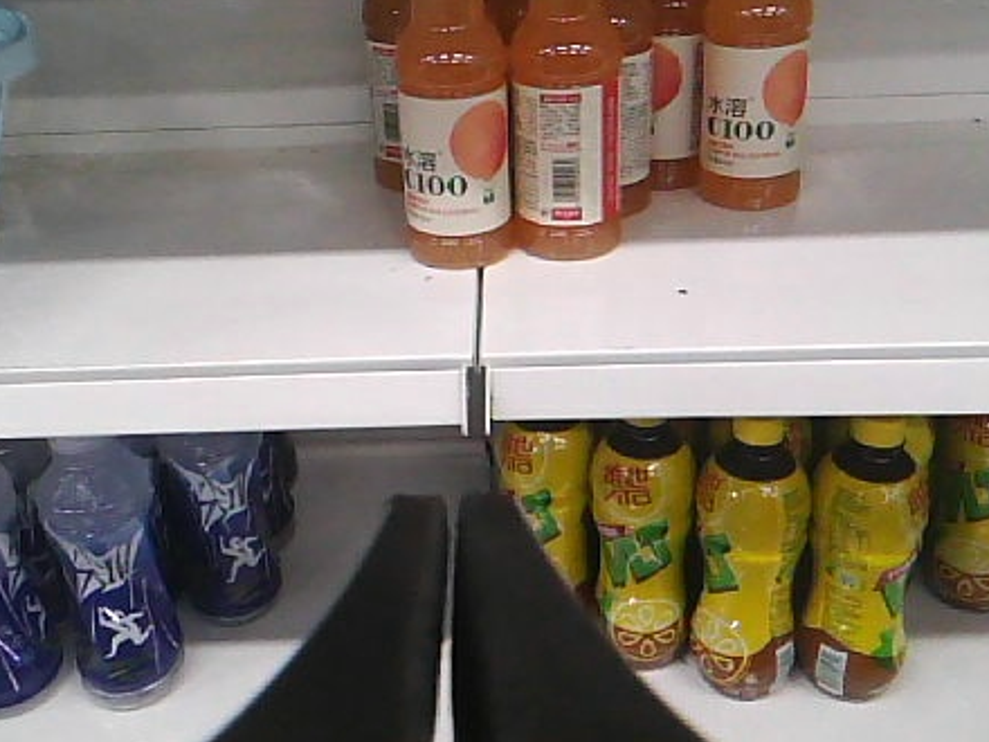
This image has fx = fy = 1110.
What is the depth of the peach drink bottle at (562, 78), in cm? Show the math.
Actual size ≈ 5.9 cm
Edge pixels: (511, 78), (619, 78)
Apparent size = 619 - 511 = 108 px
Distance from the camera = focal length × actual size / apparent size = 1110 × 5.9 / 108 = 60.6 cm
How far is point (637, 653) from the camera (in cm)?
74.5
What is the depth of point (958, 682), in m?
0.73
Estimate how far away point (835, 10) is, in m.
0.81
